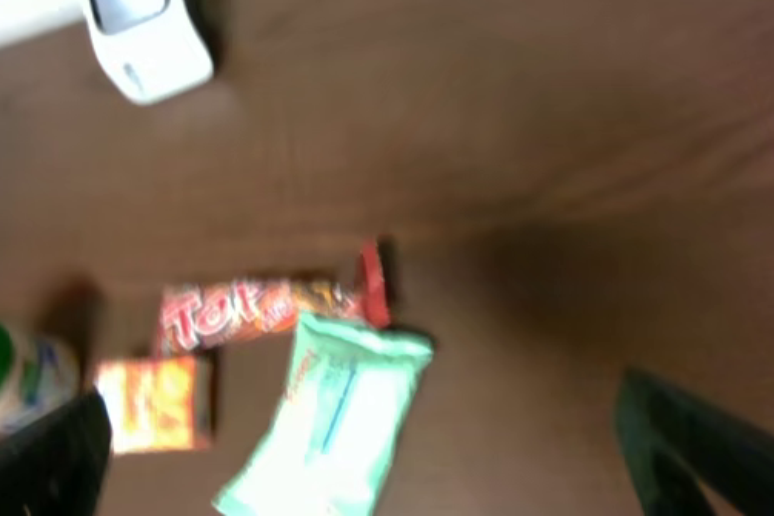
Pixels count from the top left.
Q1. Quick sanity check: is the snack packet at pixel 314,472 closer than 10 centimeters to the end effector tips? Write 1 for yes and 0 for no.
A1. 0

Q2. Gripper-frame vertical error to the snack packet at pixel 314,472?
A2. down by 16.0 centimeters

